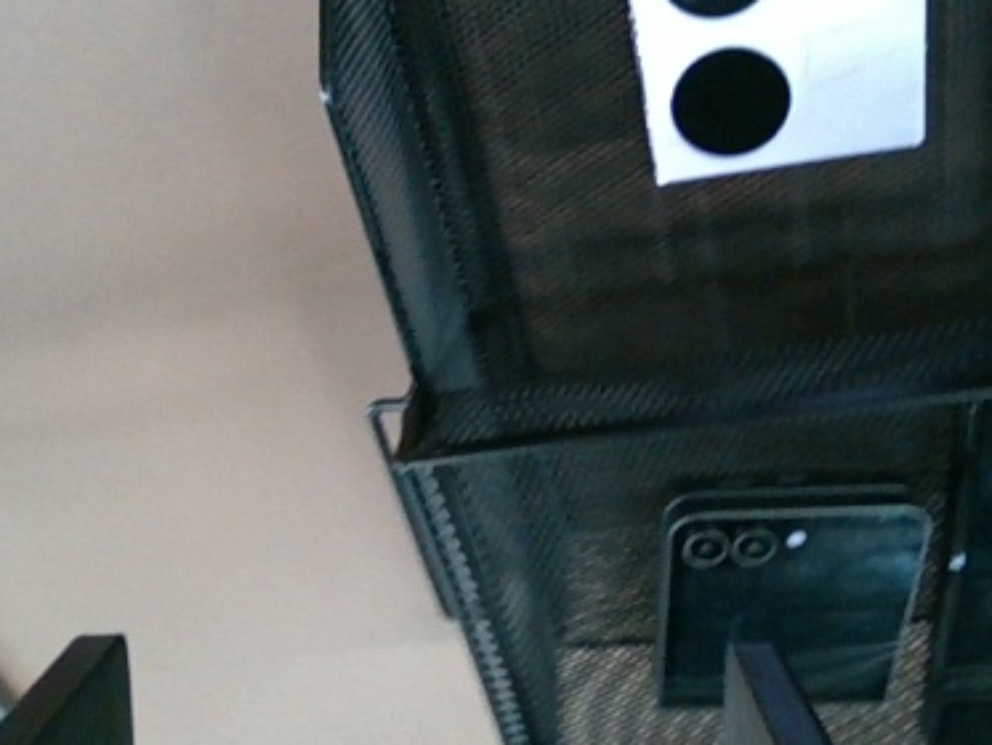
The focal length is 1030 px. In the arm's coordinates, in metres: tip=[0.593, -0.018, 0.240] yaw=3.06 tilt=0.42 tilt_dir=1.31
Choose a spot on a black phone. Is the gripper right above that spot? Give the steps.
Black phone: pixel (804, 570)
Spot straight below the gripper: (520, 121)
Error right in the image ≈ 0.087 m
Error up in the image ≈ -0.079 m
Image right, in the arm's axes = (cos(yaw), sin(yaw)) = (cos(3.06), sin(3.06)) = (-0.997, 0.082)
Image up, in the arm's axes = (-sin(yaw), cos(yaw)) = (-0.082, -0.997)
Move = error right * image right + error up * image up = 0.087 * (-0.997, 0.082) + (-0.079) * (-0.082, -0.997) = (-0.080, 0.086) m
Target = tip + move = (0.593, -0.018) + (-0.080, 0.086) = (0.513, 0.068) m
Length of the move = sqrt((-0.080)^2 + 0.086^2) = 0.117 m
Lined up (within 0.02 m)? 0.117 >= 0.02, so no
